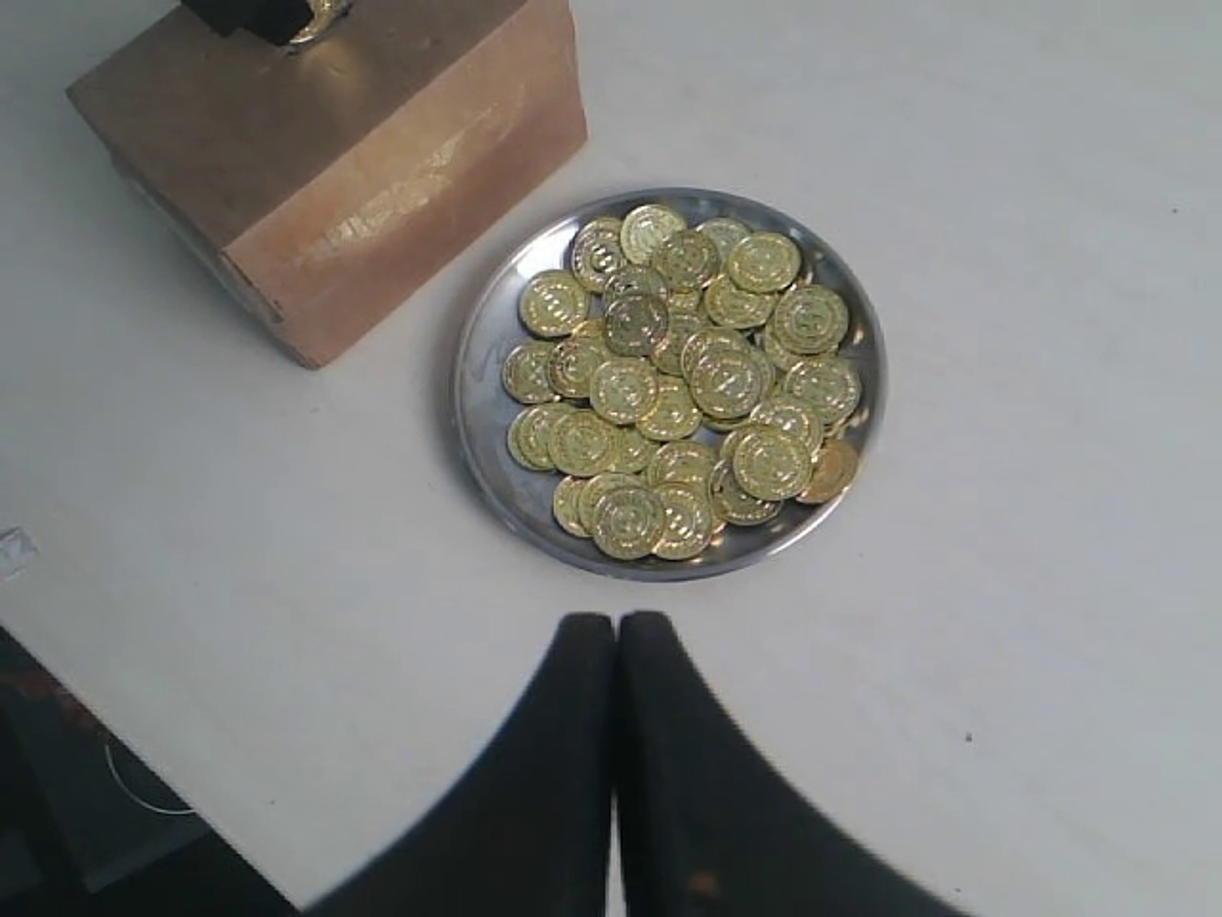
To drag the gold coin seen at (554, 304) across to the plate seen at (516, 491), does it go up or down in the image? down
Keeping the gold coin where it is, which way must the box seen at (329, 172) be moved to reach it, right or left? right
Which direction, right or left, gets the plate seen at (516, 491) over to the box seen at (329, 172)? left
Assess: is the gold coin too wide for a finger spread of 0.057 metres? no
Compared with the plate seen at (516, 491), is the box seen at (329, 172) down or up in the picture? up
